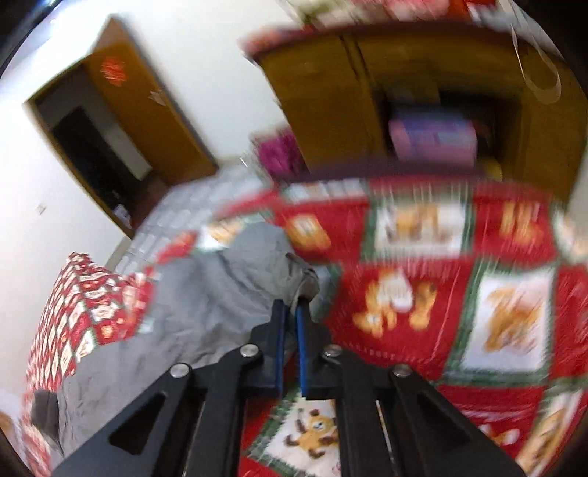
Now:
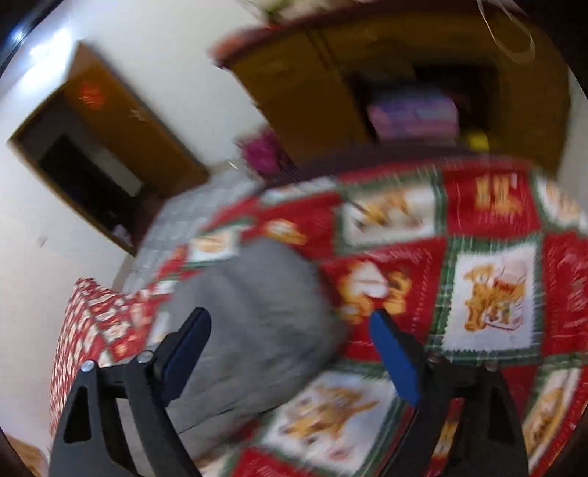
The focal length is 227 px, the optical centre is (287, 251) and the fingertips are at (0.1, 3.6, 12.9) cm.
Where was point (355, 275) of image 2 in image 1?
[383, 282]
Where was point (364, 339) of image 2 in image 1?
[384, 350]
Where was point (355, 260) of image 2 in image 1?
[385, 267]
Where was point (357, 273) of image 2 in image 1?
[385, 280]
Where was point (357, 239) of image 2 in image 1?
[387, 246]
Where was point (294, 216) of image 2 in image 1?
[321, 214]
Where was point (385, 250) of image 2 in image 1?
[414, 261]
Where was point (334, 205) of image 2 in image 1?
[366, 208]
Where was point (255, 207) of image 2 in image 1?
[277, 200]
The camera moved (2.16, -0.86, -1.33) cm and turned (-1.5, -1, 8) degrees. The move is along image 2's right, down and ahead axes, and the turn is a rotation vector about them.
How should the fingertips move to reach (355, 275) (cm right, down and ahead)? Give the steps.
Match in image 1: (383, 282)
Lens distortion: too large to triangulate
Depth by eye ≈ 16.1 cm
Right of the camera ≈ 5.0 cm
Down from the camera ≈ 1.7 cm
From the fingertips = (right, down, depth) − fingertips = (5.0, 1.7, 16.1) − (0.1, 3.6, 12.9) = (4.9, -1.9, 3.2) cm
Between the fingers? no
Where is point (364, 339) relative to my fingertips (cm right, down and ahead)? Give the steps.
Match in image 1: (384, 350)
Lens distortion: too large to triangulate
Depth by eye ≈ 13.9 cm
Right of the camera ≈ 5.2 cm
Down from the camera ≈ 6.0 cm
From the fingertips = (right, down, depth) − fingertips = (5.2, 6.0, 13.9) − (0.1, 3.6, 12.9) = (5.1, 2.4, 1.0) cm
Between the fingers? no
